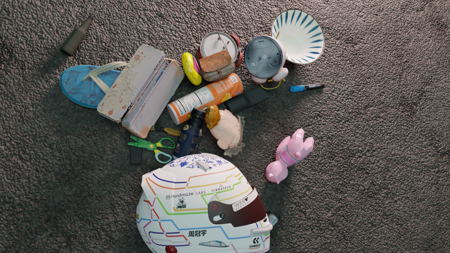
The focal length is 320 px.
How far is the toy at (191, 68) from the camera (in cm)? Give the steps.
Edges: (184, 52), (198, 85)
Physical size parallel to the image plane ≈ 9.7 cm
Size in the image = √((198 - 184)² + (85 - 52)²) = 36 px
Depth = focal length · physical size / size in the image = 320 · 9.7 / 36 = 86.2 cm
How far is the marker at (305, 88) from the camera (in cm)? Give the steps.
Edges: (289, 89), (324, 85)
Physical size parallel to the image plane ≈ 11.2 cm
Size in the image = √((324 - 289)² + (89 - 85)²) = 35 px
Depth = focal length · physical size / size in the image = 320 · 11.2 / 35 = 102.4 cm
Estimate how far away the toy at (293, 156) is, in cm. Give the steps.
Edges: (310, 136), (267, 180)
Physical size parallel to the image plane ≈ 17.0 cm
Size in the image = √((310 - 267)² + (180 - 136)²) = 62 px
Depth = focal length · physical size / size in the image = 320 · 17.0 / 62 = 87.7 cm
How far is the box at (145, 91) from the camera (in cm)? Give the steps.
Edges: (161, 50), (115, 122)
Physical size parallel to the image plane ≈ 21.7 cm
Size in the image = √((161 - 115)² + (122 - 50)²) = 85 px
Depth = focal length · physical size / size in the image = 320 · 21.7 / 85 = 81.7 cm
